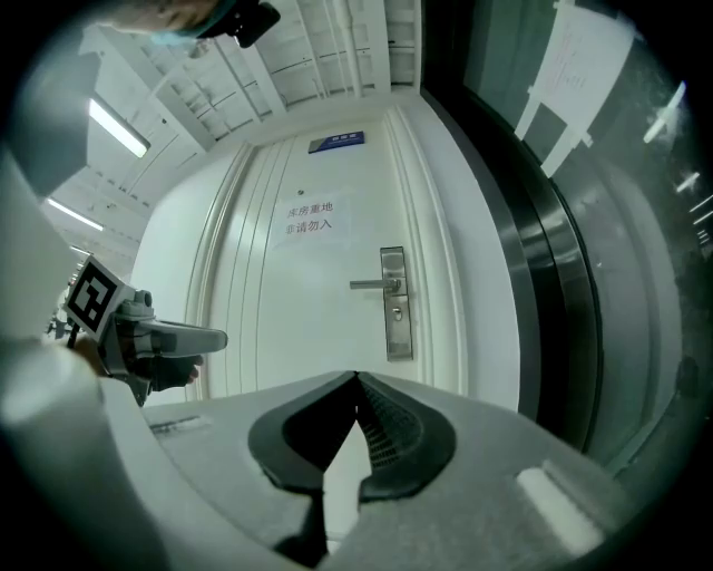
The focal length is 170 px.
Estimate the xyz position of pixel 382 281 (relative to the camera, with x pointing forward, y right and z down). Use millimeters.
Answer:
(432, 64, -5)

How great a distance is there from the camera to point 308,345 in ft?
1.60

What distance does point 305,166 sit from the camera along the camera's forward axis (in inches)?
26.88

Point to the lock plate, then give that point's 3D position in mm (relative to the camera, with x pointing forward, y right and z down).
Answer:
(393, 305), at (468, 102, 61)

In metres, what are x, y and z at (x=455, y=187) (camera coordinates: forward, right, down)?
(0.508, 0.349, -0.343)

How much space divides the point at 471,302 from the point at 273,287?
626 millimetres

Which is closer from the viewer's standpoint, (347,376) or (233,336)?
(347,376)

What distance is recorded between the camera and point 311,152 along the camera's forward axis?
2.318 ft

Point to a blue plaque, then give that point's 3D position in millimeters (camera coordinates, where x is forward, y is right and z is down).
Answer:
[334,141], at (704, -118, -727)

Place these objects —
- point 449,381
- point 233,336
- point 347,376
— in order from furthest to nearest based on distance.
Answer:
point 233,336 > point 449,381 > point 347,376

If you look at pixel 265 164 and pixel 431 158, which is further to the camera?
pixel 265 164

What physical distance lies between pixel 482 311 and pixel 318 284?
495 mm

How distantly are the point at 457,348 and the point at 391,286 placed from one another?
23.2cm

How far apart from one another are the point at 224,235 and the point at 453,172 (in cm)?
103.5

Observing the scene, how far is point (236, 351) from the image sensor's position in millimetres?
519

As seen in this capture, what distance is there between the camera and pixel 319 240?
1.861 feet

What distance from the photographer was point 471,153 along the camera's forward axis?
1.597 ft

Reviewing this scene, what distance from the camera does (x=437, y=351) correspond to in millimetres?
389

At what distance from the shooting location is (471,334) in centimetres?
38.7
